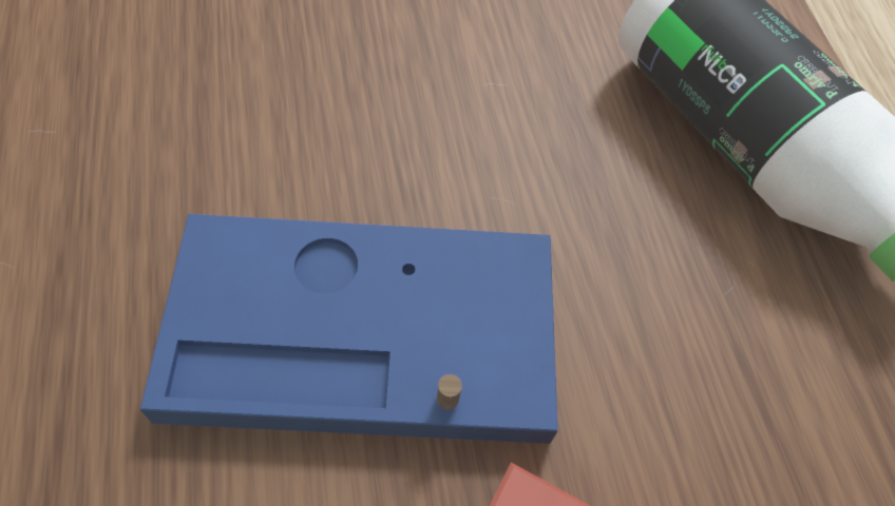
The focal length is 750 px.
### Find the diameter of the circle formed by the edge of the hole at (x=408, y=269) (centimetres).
0.5

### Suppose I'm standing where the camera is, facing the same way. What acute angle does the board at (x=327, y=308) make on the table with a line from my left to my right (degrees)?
2

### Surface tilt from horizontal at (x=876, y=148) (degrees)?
28

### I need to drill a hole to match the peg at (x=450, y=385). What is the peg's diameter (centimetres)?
0.8

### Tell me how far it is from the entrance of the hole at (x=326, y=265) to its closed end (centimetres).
0.4

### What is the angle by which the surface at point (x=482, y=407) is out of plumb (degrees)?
90

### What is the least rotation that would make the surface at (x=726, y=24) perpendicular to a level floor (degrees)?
66

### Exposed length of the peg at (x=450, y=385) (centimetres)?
1.4

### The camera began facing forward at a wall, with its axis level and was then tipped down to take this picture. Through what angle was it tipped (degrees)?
60

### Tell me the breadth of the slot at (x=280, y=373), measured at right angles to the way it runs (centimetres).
2.2

